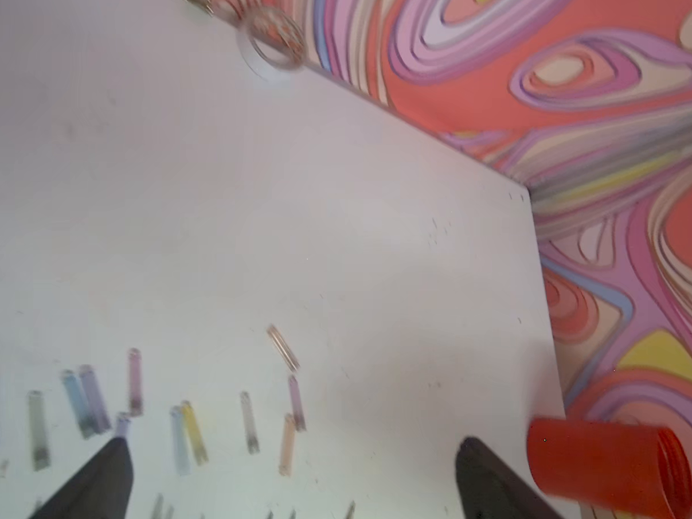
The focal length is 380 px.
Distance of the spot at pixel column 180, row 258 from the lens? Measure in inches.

14.1 inches

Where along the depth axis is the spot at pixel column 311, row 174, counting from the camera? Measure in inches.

19.3 inches

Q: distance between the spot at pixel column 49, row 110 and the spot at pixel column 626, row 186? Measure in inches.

35.5 inches

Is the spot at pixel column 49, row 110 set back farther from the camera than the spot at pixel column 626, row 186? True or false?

false

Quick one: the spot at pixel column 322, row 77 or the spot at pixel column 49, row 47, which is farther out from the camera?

the spot at pixel column 322, row 77

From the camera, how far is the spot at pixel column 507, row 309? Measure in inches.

27.3 inches

